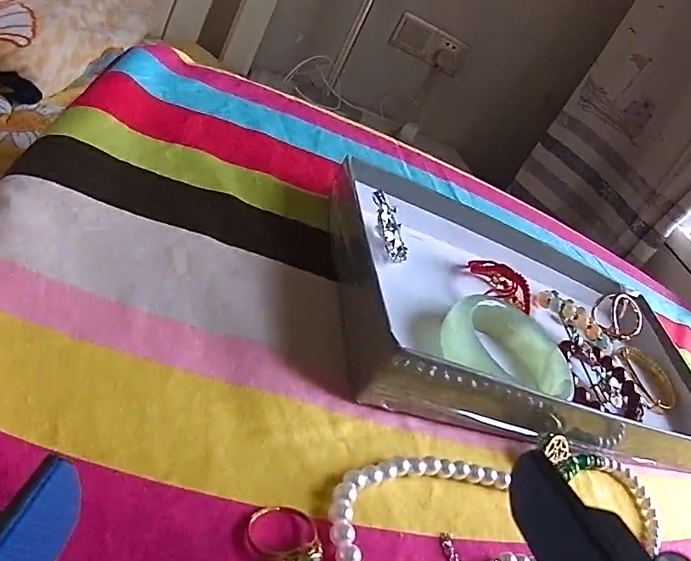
Which is the closer of the two, pixel (x=609, y=176) or pixel (x=540, y=70)? Tell me briefly.
Answer:
pixel (x=609, y=176)
Which is the closer of the two, pixel (x=90, y=176) or pixel (x=181, y=474)? Tell me briefly.
Answer:
pixel (x=181, y=474)
Which is the closer of the two, pixel (x=412, y=86) or pixel (x=615, y=102)? Tell me briefly.
Answer:
pixel (x=615, y=102)
How far does pixel (x=90, y=176) sit from pixel (x=294, y=270) (millimetres)? No need to be exact. Tell me briefly.
Answer:
Roughly 114 mm.
Distance of pixel (x=294, y=270) from the lens (millimetres)? No need to be exact. Answer in a sentence.
Answer:
I'd estimate 254 mm.
How far is pixel (x=181, y=474) to pixel (x=615, y=102) (millimetres)? No need to be exact. Tell me briefly.
Answer:
About 1024 mm.
